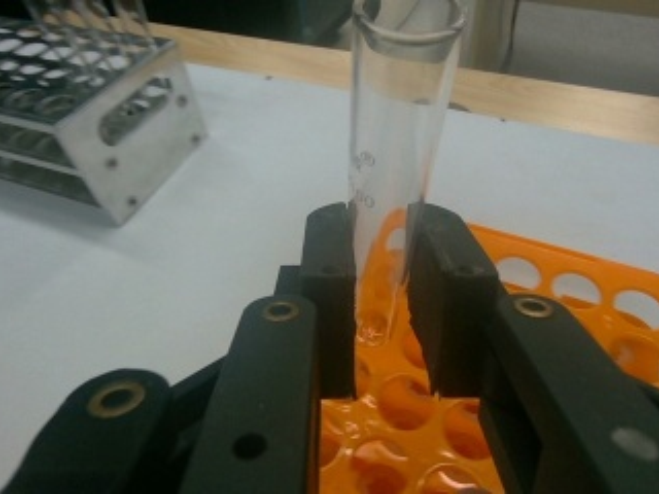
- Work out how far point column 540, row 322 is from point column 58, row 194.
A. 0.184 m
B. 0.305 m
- B. 0.305 m
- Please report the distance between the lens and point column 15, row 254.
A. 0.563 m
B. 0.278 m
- B. 0.278 m
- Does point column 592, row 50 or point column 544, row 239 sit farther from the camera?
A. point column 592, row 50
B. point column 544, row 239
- A. point column 592, row 50
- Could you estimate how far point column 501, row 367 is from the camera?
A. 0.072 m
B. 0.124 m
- A. 0.072 m
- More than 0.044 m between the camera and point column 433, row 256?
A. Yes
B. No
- A. Yes
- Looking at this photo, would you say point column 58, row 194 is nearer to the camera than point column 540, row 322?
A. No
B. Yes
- A. No
